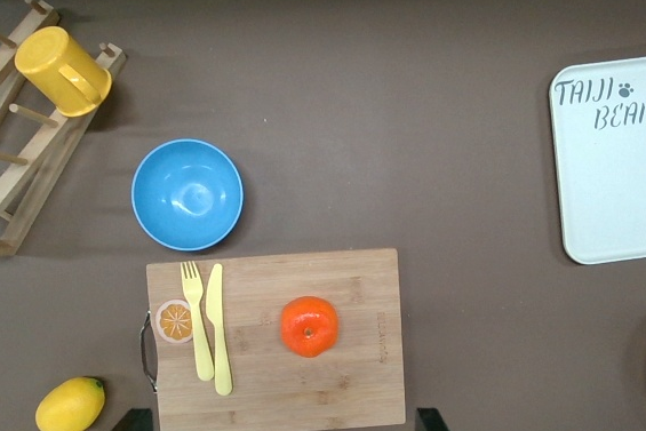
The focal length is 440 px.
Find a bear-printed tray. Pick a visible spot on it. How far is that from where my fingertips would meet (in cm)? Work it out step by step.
Where the fingertips would meet: pixel (285, 418), depth ~ 16.4 cm
Bear-printed tray: pixel (620, 166), depth ~ 59.6 cm
Forward = object depth - fingertip depth = 59.6 - 16.4 = 43.2 cm
Right of the fingertips ~ 42.7 cm
Down from the fingertips ~ -17.7 cm
Distance = sqrt(forward**2 + right**2 + down**2) = sqrt(43.2**2 + 42.7**2 + (-17.7)**2) = 63.3 cm
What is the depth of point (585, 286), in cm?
60.4
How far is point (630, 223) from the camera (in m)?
0.599
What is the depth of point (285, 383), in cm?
58.7
